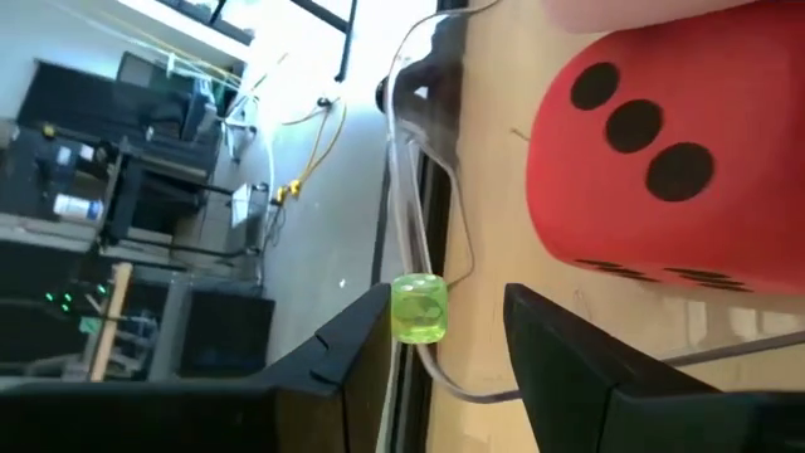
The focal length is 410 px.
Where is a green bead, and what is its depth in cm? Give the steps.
Location: (419, 308)
Opposite edges: (418, 273), (418, 344)
Apparent size = 344 − 273 = 71 px
Real size ≈ 1.9 cm
Distance = focal length × real size ÷ apparent size = 410 × 1.9 ÷ 71 = 11.0 cm
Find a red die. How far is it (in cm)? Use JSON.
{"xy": [686, 164], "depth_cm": 11.3}
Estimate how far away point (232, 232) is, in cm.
315.1
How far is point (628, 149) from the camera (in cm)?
12.5
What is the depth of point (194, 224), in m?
3.729
